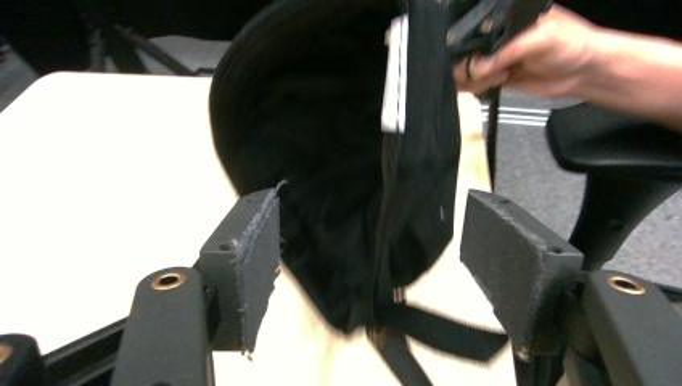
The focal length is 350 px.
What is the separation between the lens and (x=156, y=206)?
13.97 inches

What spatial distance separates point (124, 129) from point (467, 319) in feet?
1.426

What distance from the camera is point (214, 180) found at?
37.1cm

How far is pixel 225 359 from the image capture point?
10.36 inches

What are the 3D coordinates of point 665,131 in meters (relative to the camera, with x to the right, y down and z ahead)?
(0.332, -0.064, 0.355)

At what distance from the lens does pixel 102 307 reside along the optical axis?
0.957ft

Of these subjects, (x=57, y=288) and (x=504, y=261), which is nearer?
(x=504, y=261)

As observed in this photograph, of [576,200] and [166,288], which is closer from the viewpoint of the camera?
[166,288]

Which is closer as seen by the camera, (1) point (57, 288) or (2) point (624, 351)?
(2) point (624, 351)

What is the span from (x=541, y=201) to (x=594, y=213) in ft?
2.798

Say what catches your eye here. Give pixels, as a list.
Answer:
- strap (435, 330)

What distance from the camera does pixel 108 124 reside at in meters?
0.434

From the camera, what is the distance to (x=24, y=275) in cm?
31.4

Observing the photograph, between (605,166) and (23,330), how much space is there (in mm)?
544

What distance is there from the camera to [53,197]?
1.211 ft

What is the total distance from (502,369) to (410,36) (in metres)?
0.239

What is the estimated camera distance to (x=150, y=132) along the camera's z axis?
1.381ft

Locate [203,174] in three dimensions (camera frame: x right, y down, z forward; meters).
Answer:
(-0.149, -0.020, 0.377)
